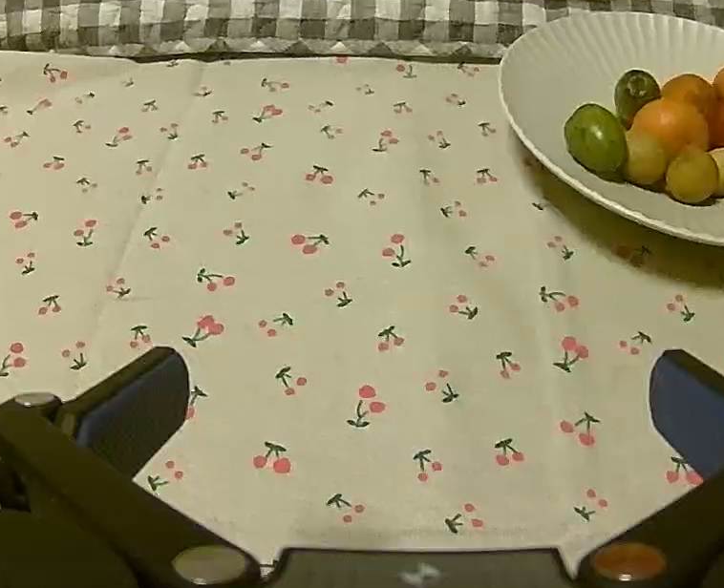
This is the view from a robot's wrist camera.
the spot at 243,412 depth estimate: 26.9 cm.
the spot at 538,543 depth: 22.9 cm.
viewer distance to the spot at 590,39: 39.7 cm.
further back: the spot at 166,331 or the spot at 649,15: The spot at 649,15.
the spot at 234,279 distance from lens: 31.5 cm.
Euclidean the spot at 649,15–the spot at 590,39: 5.1 cm.
